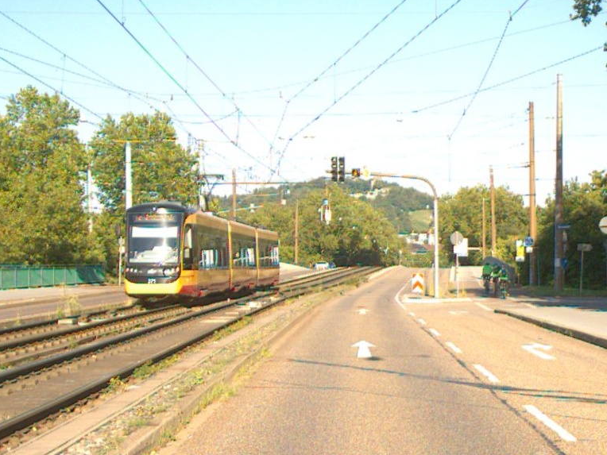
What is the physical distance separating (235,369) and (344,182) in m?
40.5

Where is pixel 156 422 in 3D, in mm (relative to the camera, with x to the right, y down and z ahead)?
(-1291, 1642, 11386)

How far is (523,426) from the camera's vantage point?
484 inches

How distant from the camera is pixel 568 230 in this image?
68603mm

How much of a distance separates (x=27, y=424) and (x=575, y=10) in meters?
40.7

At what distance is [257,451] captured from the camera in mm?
10650

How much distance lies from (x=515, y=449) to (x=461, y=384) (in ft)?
19.8

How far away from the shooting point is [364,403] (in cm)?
1435

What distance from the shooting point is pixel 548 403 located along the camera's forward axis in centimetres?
1434

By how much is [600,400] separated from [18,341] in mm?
16339

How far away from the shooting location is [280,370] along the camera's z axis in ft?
62.4

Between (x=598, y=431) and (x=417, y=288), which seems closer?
(x=598, y=431)

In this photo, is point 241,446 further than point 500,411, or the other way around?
point 500,411

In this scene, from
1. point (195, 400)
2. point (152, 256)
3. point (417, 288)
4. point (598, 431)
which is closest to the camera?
point (598, 431)

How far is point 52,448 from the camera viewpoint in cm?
981

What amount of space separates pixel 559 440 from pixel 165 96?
117 ft

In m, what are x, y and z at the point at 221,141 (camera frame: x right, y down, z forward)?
(-2.85, -2.85, 45.05)

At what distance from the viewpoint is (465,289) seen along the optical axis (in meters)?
60.7

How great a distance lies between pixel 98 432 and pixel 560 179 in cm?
6194

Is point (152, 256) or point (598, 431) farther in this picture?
point (152, 256)

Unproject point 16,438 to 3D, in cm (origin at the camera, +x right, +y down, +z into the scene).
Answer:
(-254, 179, 1153)

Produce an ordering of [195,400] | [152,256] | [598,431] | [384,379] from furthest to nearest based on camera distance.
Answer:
[152,256], [384,379], [195,400], [598,431]

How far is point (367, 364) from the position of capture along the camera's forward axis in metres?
20.0
